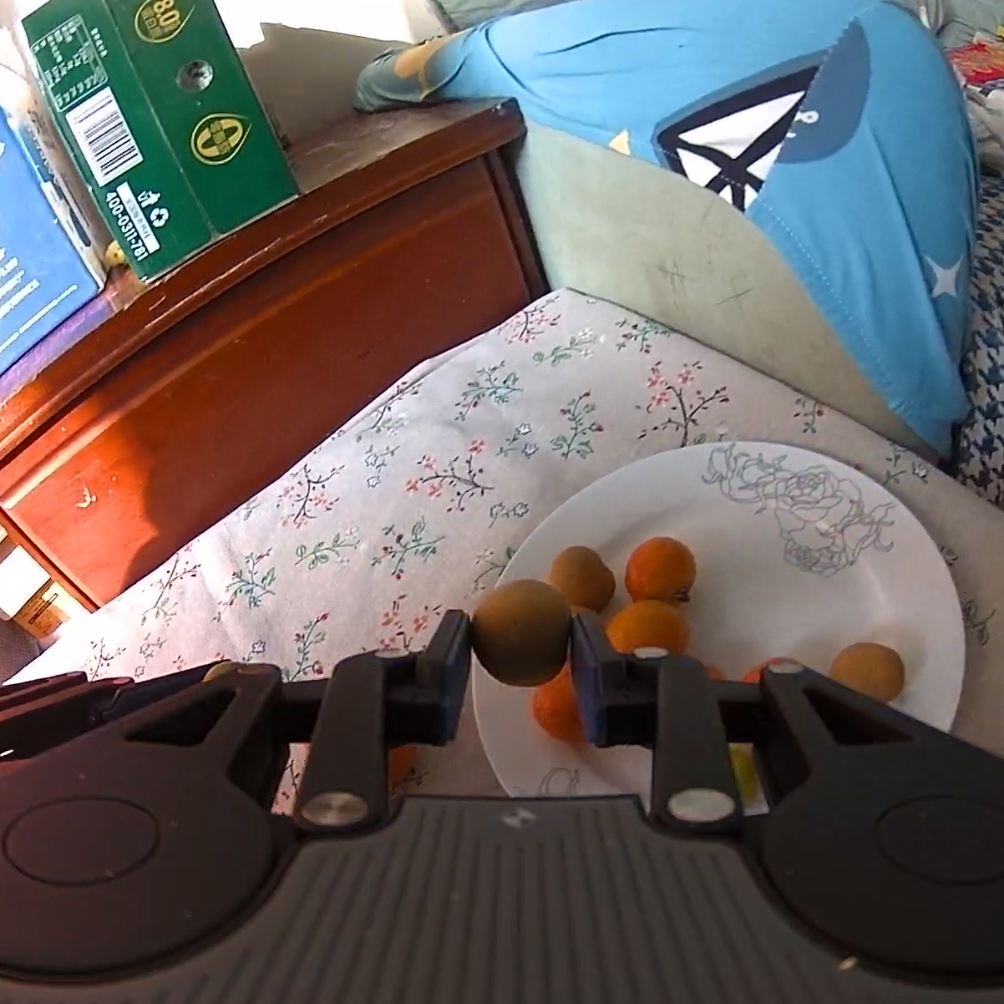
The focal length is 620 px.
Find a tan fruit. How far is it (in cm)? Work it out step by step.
Location: (523, 621)
Edges: (520, 580), (520, 686)
Span in the image = 686 - 580 = 106 px
Real span: about 2.5 cm
Depth = focal length * real span / span in the image = 620 * 2.5 / 106 = 14.6 cm
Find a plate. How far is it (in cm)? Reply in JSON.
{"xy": [810, 560], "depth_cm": 24.7}
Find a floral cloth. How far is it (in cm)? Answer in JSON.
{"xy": [407, 511], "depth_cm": 36.4}
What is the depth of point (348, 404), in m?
0.444
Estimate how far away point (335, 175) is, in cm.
34.9
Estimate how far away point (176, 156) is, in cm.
28.1
